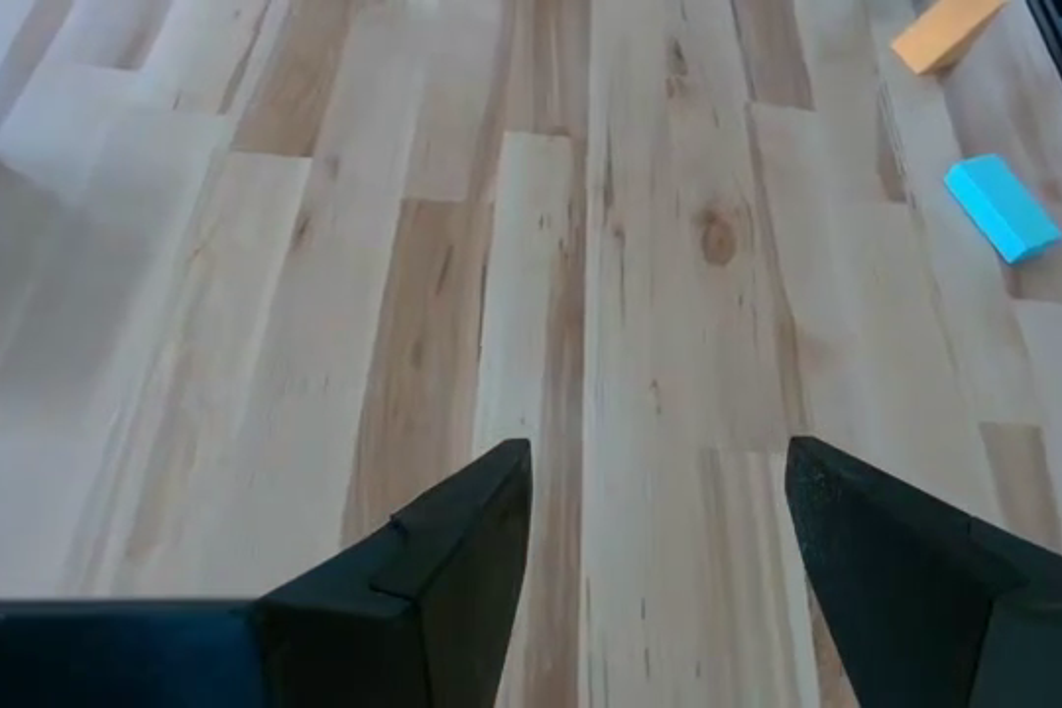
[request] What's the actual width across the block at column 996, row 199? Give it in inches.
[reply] 1.3 in
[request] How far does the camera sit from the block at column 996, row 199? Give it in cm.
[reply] 34.0 cm
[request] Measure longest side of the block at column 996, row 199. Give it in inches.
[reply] 2.5 in
